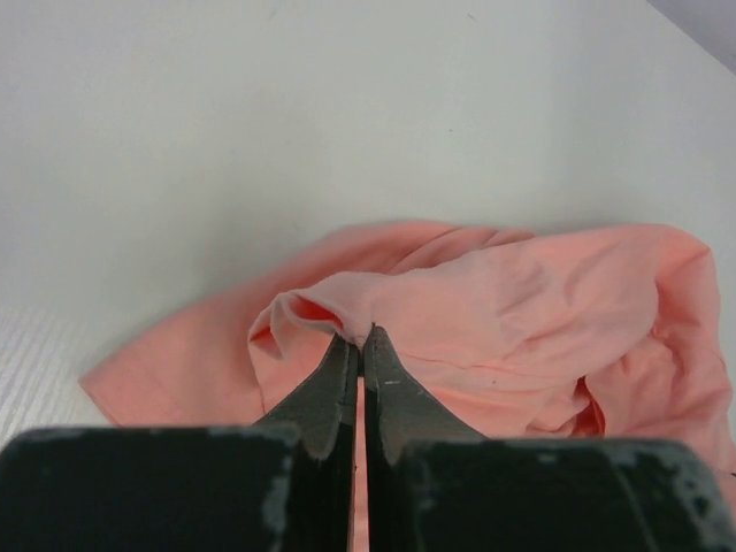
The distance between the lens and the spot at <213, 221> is 27.6 cm.
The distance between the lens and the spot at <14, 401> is 21.9 cm.
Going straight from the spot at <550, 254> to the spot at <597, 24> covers 29.6 cm.
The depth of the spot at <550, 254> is 34.7 cm.
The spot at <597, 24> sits 49.4 cm from the camera.
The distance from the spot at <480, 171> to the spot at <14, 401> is 31.9 cm.
